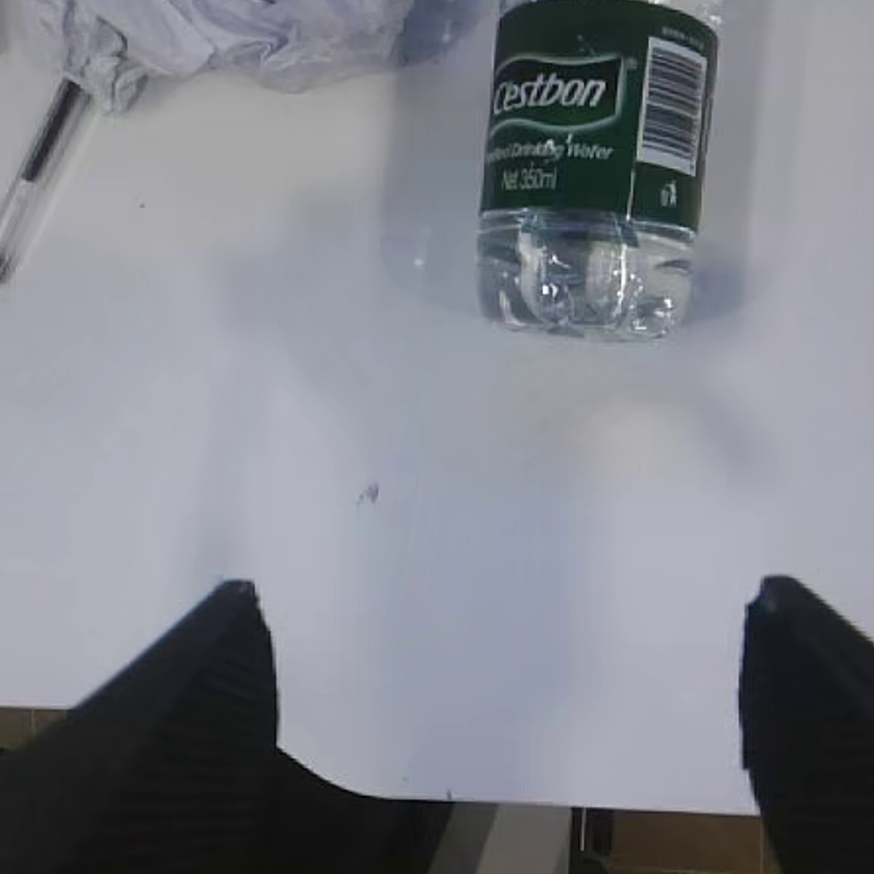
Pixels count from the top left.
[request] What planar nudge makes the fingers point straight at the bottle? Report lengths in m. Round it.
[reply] right by 0.03 and up by 0.03
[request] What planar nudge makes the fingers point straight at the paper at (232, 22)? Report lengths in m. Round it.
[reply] left by 0.07 and up by 0.06
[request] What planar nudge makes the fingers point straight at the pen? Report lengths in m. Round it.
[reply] left by 0.15 and up by 0.00
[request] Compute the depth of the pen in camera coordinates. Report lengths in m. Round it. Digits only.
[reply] 0.32
